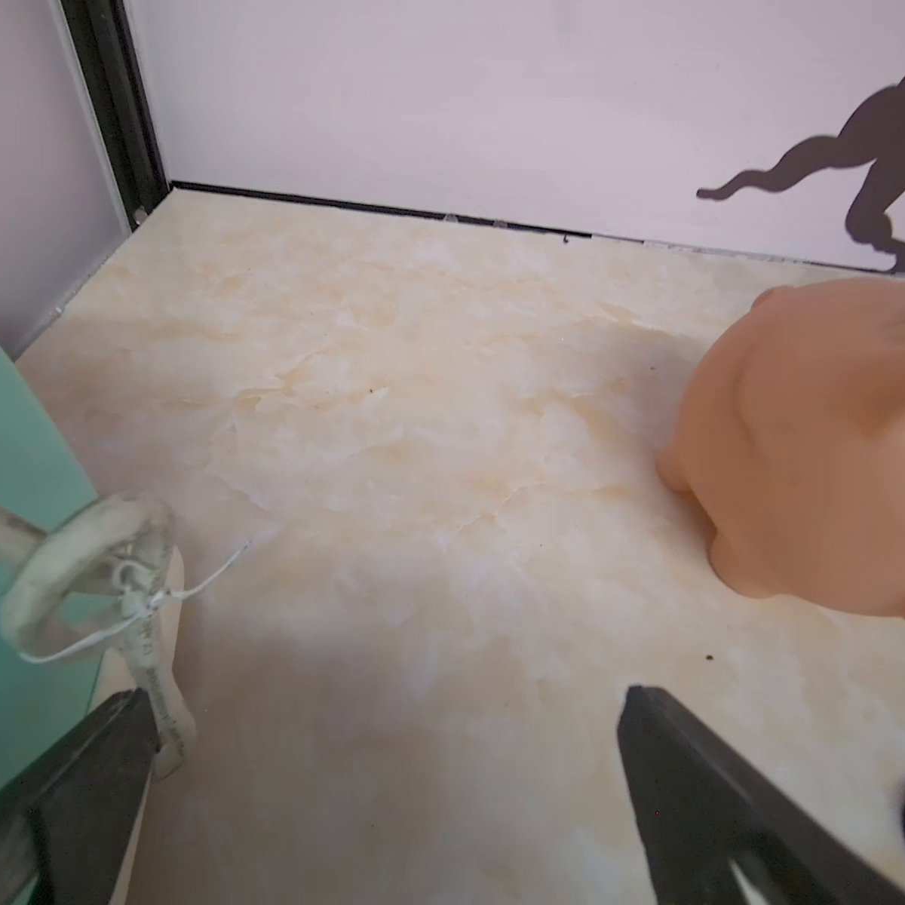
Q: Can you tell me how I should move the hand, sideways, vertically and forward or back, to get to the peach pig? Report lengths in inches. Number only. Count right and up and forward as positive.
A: 5.6, 0.6, 2.5
